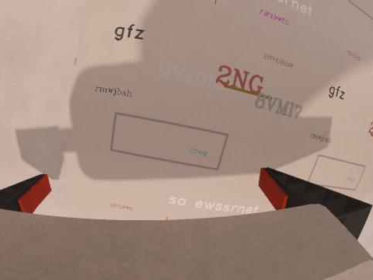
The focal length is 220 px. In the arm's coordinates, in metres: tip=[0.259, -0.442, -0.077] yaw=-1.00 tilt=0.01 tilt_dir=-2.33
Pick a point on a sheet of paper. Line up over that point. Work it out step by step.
Sheet of paper: at (227, 102)
Where the gripper would land: (151, 175)
Error right in the picture ≈ 0.037 m
Error up in the picture ≈ 0.036 m
Picture right, in the arm's axes = (cos(yaw), sin(yaw)) = (cos(-1.00), sin(-1.00)) = (0.540, -0.841)
Picture up, in the arm's axes = (-sin(yaw), cos(yaw)) = (0.841, 0.540)
Move = error right * picture right + error up * picture up = 0.037 * (0.540, -0.841) + 0.036 * (0.841, 0.540) = (0.050, -0.012) m
New position = tip + move = (0.259, -0.442) + (0.050, -0.012) = (0.309, -0.454) m
Distance to move = sqrt(0.050^2 + (-0.012)^2) = 0.051 m
Lined up before moving (within 0.02 m)? 0.051 >= 0.02, so no
